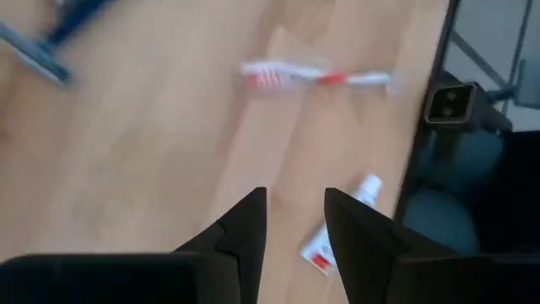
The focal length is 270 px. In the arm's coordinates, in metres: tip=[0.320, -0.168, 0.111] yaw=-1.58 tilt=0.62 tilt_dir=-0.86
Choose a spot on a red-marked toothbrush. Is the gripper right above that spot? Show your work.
Red-marked toothbrush: pixel (316, 76)
Going straight down, the gripper lands at: (218, 186)
Offset right in the picture ≈ 0.085 m
Offset up in the picture ≈ 0.093 m
Picture right, in the arm's axes = (cos(yaw), sin(yaw)) = (cos(-1.58), sin(-1.58)) = (-0.009, -1.000)
Picture up, in the arm's axes = (-sin(yaw), cos(yaw)) = (1.000, -0.009)
Move = offset right × picture right + offset up × picture up = 0.085 × (-0.009, -1.000) + 0.093 × (1.000, -0.009) = (0.092, -0.086) m
Target = tip + move = (0.320, -0.168) + (0.092, -0.086) = (0.412, -0.254) m
Distance to move = √(0.092² + (-0.086)²) = 0.126 m
Lined up (within 0.02 m)? 0.126 ≥ 0.02, so no
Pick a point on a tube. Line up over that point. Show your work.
Tube: pixel (319, 248)
Going straight down, the gripper lands at: (218, 186)
Offset right in the picture ≈ 0.091 m
Offset up in the picture ≈ -0.059 m
Picture right, in the arm's axes = (cos(yaw), sin(yaw)) = (cos(-1.58), sin(-1.58)) = (-0.009, -1.000)
Picture up, in the arm's axes = (-sin(yaw), cos(yaw)) = (1.000, -0.009)
Move = offset right × picture right + offset up × picture up = 0.091 × (-0.009, -1.000) + (-0.059) × (1.000, -0.009) = (-0.060, -0.090) m
Target = tip + move = (0.320, -0.168) + (-0.060, -0.090) = (0.260, -0.258) m
Distance to move = √((-0.060)² + (-0.090)²) = 0.108 m
Already lined up (within 0.02 m)? 0.108 ≥ 0.02, so no
